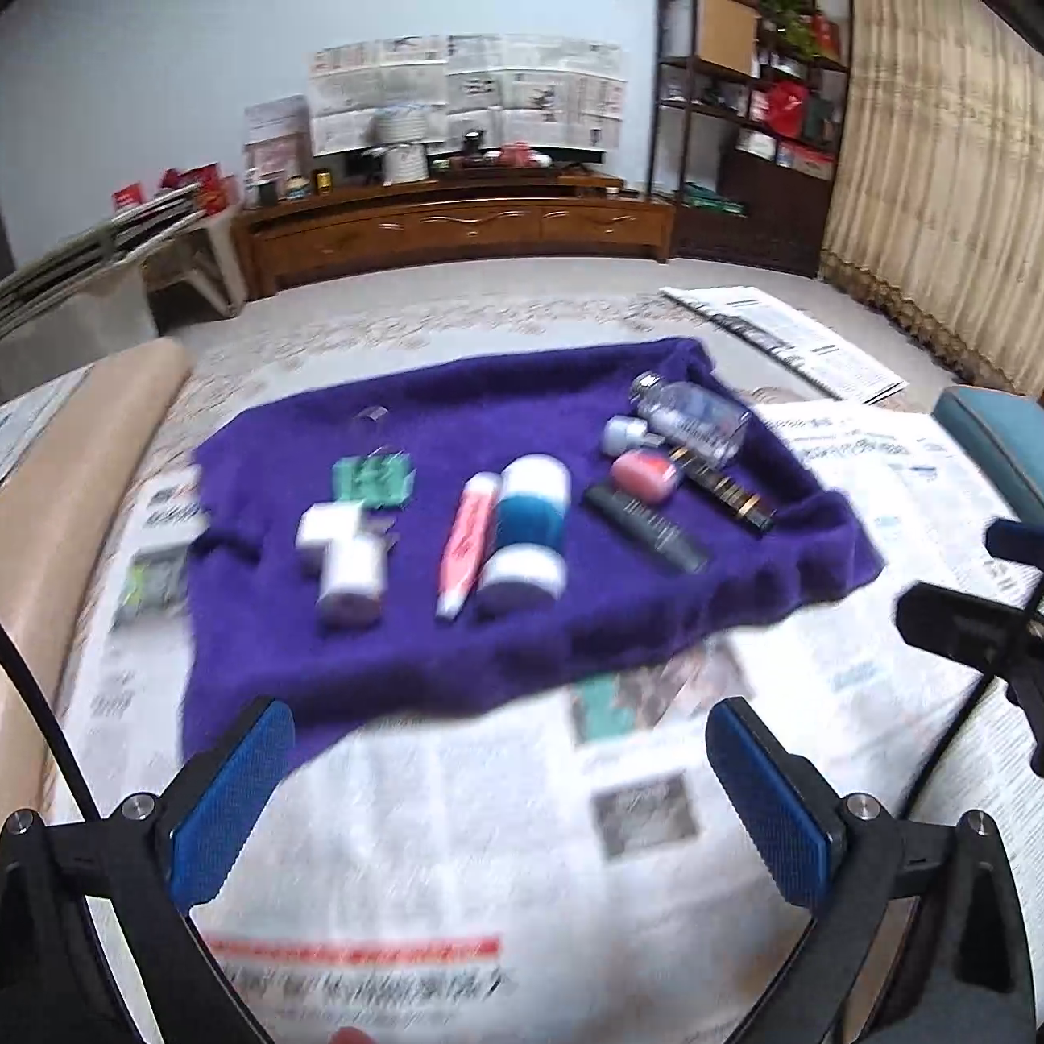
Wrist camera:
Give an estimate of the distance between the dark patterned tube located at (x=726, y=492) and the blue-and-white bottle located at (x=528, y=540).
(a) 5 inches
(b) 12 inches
a

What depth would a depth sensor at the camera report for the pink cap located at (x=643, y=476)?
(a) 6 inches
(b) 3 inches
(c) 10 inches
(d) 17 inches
c

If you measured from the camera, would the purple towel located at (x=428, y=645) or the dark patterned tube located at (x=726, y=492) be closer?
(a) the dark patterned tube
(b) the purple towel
b

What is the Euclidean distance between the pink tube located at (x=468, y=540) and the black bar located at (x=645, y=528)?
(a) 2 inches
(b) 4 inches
b

